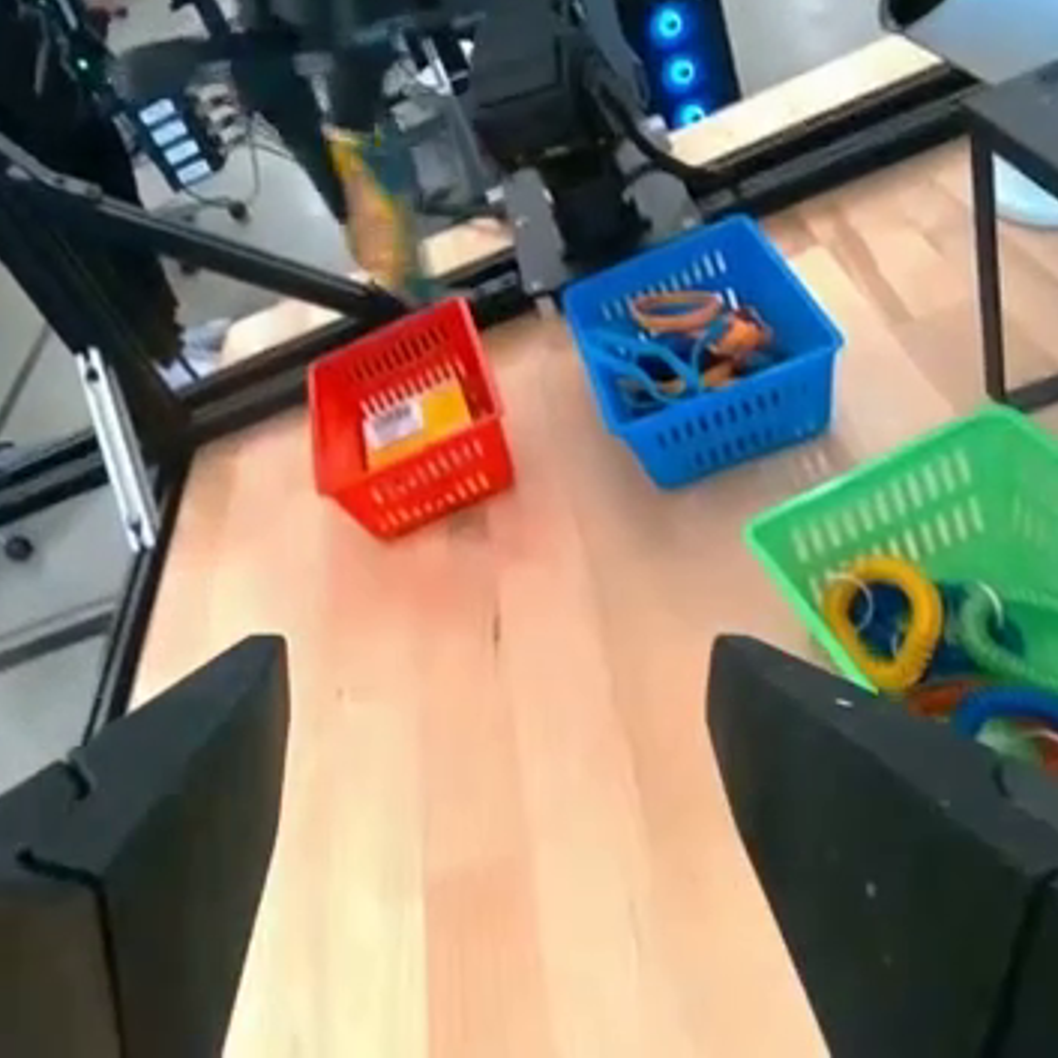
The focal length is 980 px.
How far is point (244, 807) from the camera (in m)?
0.086
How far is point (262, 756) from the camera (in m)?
0.090
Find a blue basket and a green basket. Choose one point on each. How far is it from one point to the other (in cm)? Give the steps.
Blue basket: at (726, 427), depth: about 47.2 cm
Green basket: at (984, 502), depth: about 39.5 cm
Difference across the image: about 9.0 cm
Depth difference = 47.2 - 39.5 = 7.7 cm
Straight-line distance = sqrt(difference across the image^2 + depth difference^2) = sqrt(9.0^2 + 7.7^2) = 11.8 cm
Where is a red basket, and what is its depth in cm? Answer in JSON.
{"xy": [427, 352], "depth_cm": 65.3}
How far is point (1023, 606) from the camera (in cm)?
36.7
